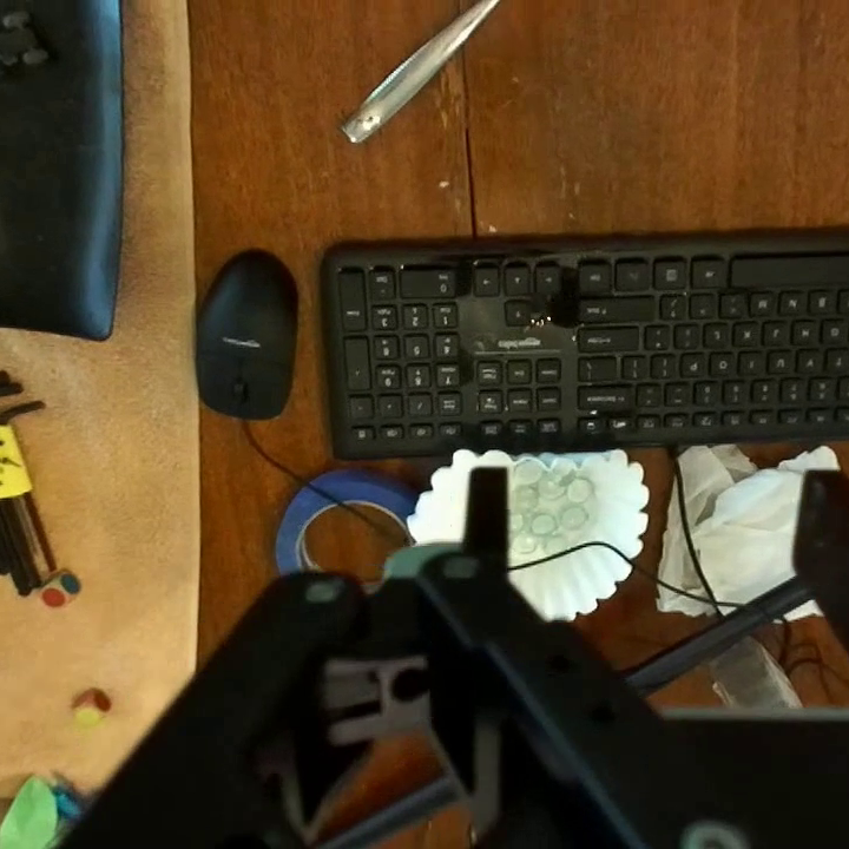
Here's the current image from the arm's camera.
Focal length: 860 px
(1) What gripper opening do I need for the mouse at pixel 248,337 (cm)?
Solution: about 6 cm
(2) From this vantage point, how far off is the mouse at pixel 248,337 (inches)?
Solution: about 21 in
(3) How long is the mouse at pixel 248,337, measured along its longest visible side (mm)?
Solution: about 106 mm
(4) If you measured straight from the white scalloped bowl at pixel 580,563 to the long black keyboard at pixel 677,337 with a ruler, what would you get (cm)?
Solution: about 16 cm
